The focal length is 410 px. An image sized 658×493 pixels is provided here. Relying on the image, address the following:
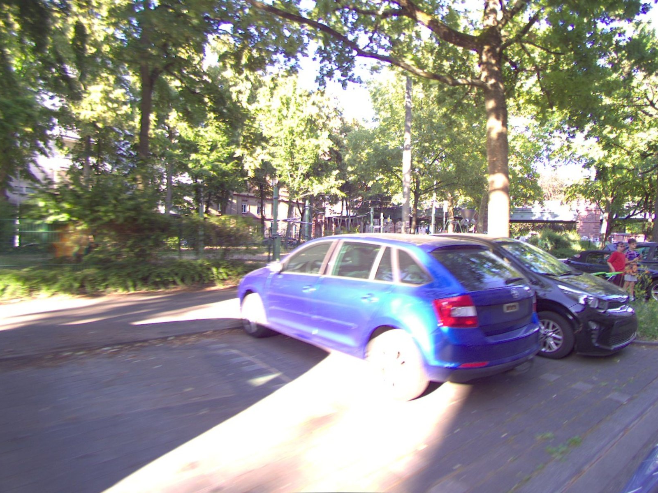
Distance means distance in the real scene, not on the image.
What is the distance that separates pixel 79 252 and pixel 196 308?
12.1ft

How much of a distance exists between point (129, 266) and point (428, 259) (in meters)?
7.15

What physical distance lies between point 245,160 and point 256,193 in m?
17.6

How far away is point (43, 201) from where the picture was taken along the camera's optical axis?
27.4 feet

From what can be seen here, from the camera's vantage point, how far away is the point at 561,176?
7673 centimetres

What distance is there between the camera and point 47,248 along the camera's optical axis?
29.1 ft

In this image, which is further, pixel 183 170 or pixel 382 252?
pixel 183 170

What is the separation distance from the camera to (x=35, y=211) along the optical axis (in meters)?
8.39

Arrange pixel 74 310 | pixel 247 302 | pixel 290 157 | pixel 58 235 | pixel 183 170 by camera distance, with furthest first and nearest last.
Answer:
pixel 290 157 → pixel 183 170 → pixel 58 235 → pixel 74 310 → pixel 247 302

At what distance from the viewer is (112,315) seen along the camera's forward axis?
20.3 ft

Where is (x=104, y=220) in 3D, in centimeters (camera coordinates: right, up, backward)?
(-453, 50, -839)

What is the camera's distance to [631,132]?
16565 mm

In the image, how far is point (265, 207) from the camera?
59890mm

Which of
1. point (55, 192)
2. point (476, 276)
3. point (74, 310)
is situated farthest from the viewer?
point (55, 192)

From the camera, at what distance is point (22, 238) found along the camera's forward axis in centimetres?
822

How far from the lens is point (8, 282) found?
743 cm

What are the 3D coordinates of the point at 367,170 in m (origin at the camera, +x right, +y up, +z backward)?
(1.98, 3.75, -20.85)

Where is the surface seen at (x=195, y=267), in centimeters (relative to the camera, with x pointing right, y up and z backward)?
(-307, -47, -953)

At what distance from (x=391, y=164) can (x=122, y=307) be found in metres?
16.0

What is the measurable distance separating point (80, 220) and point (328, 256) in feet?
19.9

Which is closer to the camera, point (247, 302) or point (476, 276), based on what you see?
point (476, 276)

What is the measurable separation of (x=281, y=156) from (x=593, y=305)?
25262 mm

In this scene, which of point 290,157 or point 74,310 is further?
point 290,157
